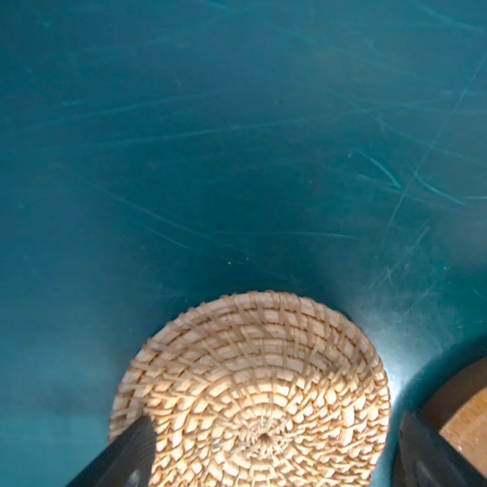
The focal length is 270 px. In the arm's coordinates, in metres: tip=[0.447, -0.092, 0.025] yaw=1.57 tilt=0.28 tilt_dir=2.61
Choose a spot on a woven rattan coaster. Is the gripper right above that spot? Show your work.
Woven rattan coaster: at (259, 379)
Spot straight below the gripper: (278, 401)
Gap right in the image ≈ -0.007 m
Gap up in the image ≈ 0.009 m
Image right, in the arm's axes = (cos(yaw), sin(yaw)) = (cos(1.57), sin(1.57)) = (0.001, 1.000)
Image up, in the arm's axes = (-sin(yaw), cos(yaw)) = (-1.000, 0.001)
Move = gap right * image right + gap up * image up = -0.007 * (0.001, 1.000) + 0.009 * (-1.000, 0.001) = (-0.009, -0.007) m
New position = tip + move = (0.447, -0.092) + (-0.009, -0.007) = (0.438, -0.099) m
Length of the move = sqrt((-0.009)^2 + (-0.007)^2) = 0.011 m
Lined up (within 0.02 m)? 0.011 < 0.02, so yes
